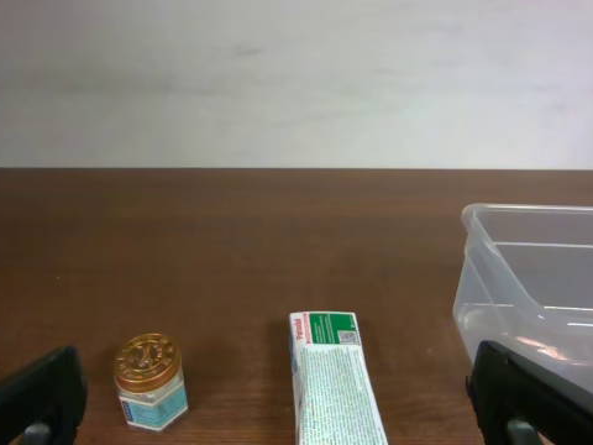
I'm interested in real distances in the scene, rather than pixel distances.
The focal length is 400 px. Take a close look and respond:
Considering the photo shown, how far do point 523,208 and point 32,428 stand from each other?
332 millimetres

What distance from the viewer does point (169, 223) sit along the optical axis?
48.1 centimetres

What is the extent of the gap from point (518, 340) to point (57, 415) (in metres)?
0.27

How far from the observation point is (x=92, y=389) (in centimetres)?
27.8

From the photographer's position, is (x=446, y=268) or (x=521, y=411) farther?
(x=446, y=268)

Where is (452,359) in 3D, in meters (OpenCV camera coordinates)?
(0.121, 0.106, 0.314)

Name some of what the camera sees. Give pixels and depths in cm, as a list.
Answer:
- small gold-lidded jar (150, 382): 23.3 cm

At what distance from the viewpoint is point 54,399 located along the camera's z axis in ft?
0.27

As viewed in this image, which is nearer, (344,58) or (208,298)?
(208,298)

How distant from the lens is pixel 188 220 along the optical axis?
0.49m

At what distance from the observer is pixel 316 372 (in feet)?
0.85

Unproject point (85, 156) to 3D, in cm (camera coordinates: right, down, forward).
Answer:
(-33.1, -10.4, 61.5)

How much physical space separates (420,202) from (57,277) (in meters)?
0.44

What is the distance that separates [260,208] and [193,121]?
0.19 metres

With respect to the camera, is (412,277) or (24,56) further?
(24,56)

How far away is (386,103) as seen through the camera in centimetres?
58.8

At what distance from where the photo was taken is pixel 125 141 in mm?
605

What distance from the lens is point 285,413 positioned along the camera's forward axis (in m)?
0.27
